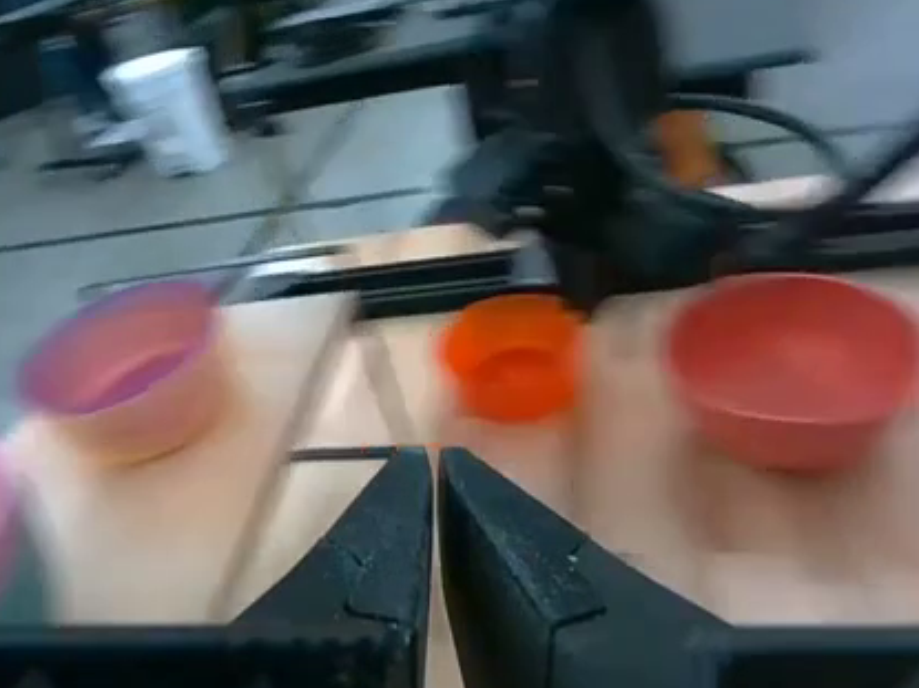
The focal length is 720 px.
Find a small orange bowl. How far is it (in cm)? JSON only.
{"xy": [510, 341], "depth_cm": 61.9}
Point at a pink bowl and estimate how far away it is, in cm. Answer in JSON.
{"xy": [151, 399], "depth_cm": 35.3}
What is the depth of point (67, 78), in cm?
457.9
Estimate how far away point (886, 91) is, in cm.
262.2
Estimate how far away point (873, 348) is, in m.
0.45
